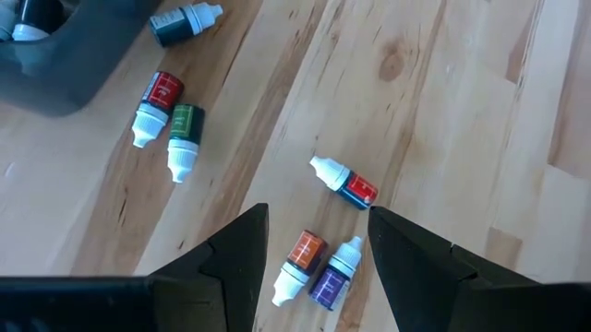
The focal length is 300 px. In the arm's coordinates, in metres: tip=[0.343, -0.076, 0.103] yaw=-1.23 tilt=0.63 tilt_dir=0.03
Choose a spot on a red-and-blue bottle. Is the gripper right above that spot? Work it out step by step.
Red-and-blue bottle: at (346, 184)
Where the gripper would land: (282, 231)
Offset right in the image ≈ 0.040 m
Offset up in the image ≈ 0.029 m
Image right, in the arm's axes = (cos(yaw), sin(yaw)) = (cos(-1.23), sin(-1.23)) = (0.334, -0.942)
Image up, in the arm's axes = (-sin(yaw), cos(yaw)) = (0.942, 0.334)
Move = offset right × image right + offset up × image up = 0.040 × (0.334, -0.942) + 0.029 × (0.942, 0.334) = (0.041, -0.028) m
New position = tip + move = (0.343, -0.076) + (0.041, -0.028) = (0.384, -0.104) m
Length of the move = √(0.041² + (-0.028)²) = 0.050 m
Lined up (within 0.02 m)? 0.050 ≥ 0.02, so no
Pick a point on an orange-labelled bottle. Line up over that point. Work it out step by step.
Orange-labelled bottle: at (299, 260)
Where the gripper would land: (282, 231)
Offset right in the image ≈ 0.009 m
Offset up in the image ≈ -0.018 m
Image right, in the arm's axes = (cos(yaw), sin(yaw)) = (cos(-1.23), sin(-1.23)) = (0.334, -0.942)
Image up, in the arm's axes = (-sin(yaw), cos(yaw)) = (0.942, 0.334)
Move = offset right × image right + offset up × image up = 0.009 × (0.334, -0.942) + (-0.018) × (0.942, 0.334) = (-0.014, -0.014) m
New position = tip + move = (0.343, -0.076) + (-0.014, -0.014) = (0.329, -0.090) m
Length of the move = √((-0.014)² + (-0.014)²) = 0.01980 m
Lined up before moving (within 0.02 m)? 0.01980 < 0.02, so yes
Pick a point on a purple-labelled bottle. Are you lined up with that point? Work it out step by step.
Purple-labelled bottle: at (334, 274)
Where the gripper would land: (282, 231)
Offset right in the image ≈ 0.031 m
Offset up in the image ≈ -0.026 m
Image right, in the arm's axes = (cos(yaw), sin(yaw)) = (cos(-1.23), sin(-1.23)) = (0.334, -0.942)
Image up, in the arm's axes = (-sin(yaw), cos(yaw)) = (0.942, 0.334)
Move = offset right × image right + offset up × image up = 0.031 × (0.334, -0.942) + (-0.026) × (0.942, 0.334) = (-0.014, -0.038) m
New position = tip + move = (0.343, -0.076) + (-0.014, -0.038) = (0.329, -0.114) m
Length of the move = √((-0.014)² + (-0.038)²) = 0.040 m
Lined up (within 0.02 m)? 0.040 ≥ 0.02, so no
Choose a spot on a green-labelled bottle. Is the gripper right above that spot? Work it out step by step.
Green-labelled bottle: at (182, 140)
Where the gripper would land: (282, 231)
Offset right in the image ≈ -0.064 m
Offset up in the image ≈ 0.052 m
Image right, in the arm's axes = (cos(yaw), sin(yaw)) = (cos(-1.23), sin(-1.23)) = (0.334, -0.942)
Image up, in the arm's axes = (-sin(yaw), cos(yaw)) = (0.942, 0.334)
Move = offset right × image right + offset up × image up = -0.064 × (0.334, -0.942) + 0.052 × (0.942, 0.334) = (0.028, 0.078) m
New position = tip + move = (0.343, -0.076) + (0.028, 0.078) = (0.371, 0.002) m
Length of the move = √(0.028² + 0.078²) = 0.083 m
Lined up (within 0.02 m)? 0.083 ≥ 0.02, so no
